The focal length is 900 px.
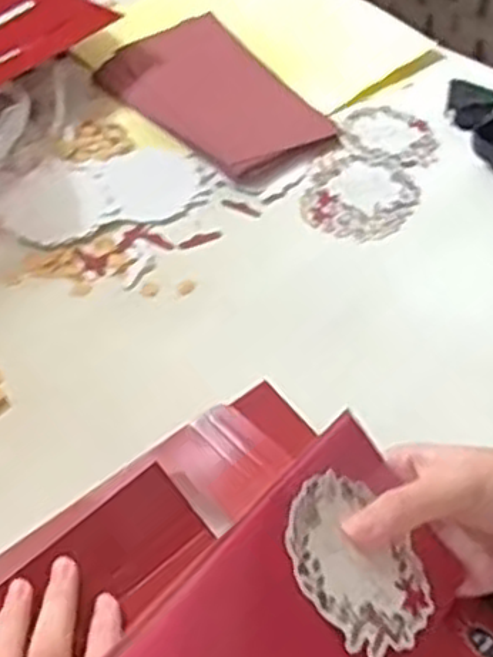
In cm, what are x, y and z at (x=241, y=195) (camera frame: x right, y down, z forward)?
(-0.4, -8.9, 60.8)

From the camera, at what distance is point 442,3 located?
4.675 ft

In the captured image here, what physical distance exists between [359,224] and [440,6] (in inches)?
38.07

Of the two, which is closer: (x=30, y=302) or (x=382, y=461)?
(x=382, y=461)

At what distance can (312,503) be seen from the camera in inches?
13.66

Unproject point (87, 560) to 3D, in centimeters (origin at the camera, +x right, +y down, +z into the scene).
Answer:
(-6.8, 10.0, 38.3)

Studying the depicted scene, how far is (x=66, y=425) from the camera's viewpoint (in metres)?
0.50

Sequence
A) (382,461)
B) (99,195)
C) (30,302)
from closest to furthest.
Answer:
(382,461) → (30,302) → (99,195)

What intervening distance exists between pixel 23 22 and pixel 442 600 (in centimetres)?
51.5

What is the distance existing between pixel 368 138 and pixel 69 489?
0.33 meters

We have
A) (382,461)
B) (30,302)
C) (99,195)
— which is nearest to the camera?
(382,461)

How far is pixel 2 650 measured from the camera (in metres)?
0.35

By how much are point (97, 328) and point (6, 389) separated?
6.6 cm

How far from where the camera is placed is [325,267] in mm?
575

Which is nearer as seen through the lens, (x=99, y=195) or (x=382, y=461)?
(x=382, y=461)

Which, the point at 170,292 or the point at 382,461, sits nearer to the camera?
the point at 382,461

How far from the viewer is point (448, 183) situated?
61.4cm

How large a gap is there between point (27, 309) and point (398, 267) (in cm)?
23.3

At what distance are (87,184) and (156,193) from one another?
4.8 centimetres

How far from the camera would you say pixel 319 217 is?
1.959ft

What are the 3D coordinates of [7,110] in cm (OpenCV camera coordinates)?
(-16.2, -14.7, 61.3)

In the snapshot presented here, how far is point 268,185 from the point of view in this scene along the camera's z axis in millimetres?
612

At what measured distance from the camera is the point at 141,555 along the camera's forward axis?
38.7 centimetres
